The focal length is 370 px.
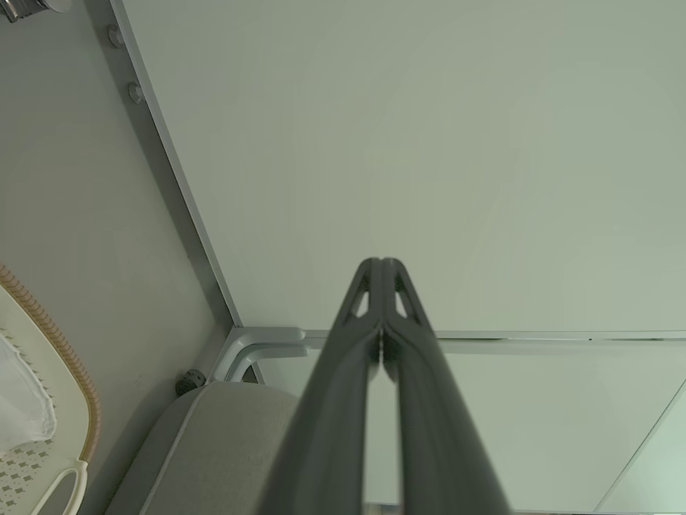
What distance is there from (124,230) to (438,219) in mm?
572

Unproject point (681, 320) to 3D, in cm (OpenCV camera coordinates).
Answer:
(73.3, 13.7, 73.3)

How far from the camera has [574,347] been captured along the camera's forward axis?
797mm

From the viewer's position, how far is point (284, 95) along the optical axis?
603 mm

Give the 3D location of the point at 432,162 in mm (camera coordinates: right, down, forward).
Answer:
(155, -164, 626)

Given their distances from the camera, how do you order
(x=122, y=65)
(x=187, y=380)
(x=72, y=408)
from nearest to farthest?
(x=72, y=408), (x=122, y=65), (x=187, y=380)

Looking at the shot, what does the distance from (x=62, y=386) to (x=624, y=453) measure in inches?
53.38

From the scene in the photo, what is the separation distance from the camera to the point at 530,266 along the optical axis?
71.3 cm

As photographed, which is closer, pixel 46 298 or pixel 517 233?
pixel 46 298

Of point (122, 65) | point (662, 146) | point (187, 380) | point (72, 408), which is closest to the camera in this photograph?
point (72, 408)

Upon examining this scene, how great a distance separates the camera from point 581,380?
0.856 m

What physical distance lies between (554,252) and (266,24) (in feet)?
2.081

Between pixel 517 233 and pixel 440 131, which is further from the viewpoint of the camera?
pixel 517 233

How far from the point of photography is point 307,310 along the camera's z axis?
0.896m

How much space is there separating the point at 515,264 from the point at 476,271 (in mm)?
78

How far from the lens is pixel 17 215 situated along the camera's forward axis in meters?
0.500

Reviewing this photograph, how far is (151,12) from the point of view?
0.559 metres

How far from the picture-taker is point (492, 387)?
3.041ft

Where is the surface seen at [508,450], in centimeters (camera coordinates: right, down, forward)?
(50.3, 58.6, 109.2)

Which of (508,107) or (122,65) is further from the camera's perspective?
(122,65)

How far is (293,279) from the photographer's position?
844 mm

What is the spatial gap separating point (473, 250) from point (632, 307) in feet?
1.219

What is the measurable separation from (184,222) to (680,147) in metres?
0.948
